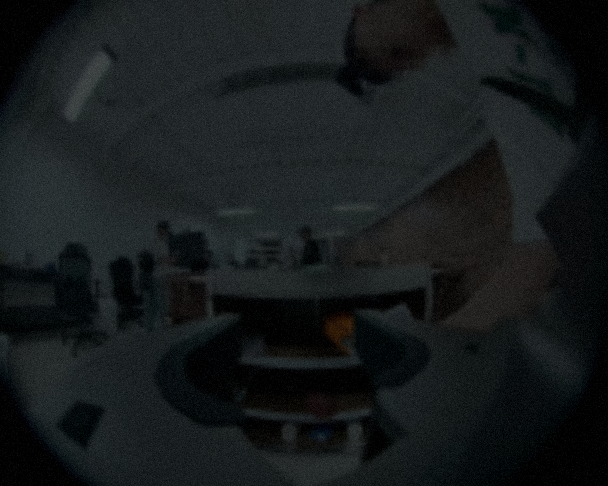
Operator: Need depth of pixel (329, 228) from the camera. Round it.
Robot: 18 ft
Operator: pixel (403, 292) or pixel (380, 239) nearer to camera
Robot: Pixel (403, 292)
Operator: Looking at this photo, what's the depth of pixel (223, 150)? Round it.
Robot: 7 ft
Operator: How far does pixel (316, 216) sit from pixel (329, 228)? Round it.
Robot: 2 ft
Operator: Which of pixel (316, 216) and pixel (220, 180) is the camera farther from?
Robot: Pixel (316, 216)
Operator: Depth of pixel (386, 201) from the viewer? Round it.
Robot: 13 ft
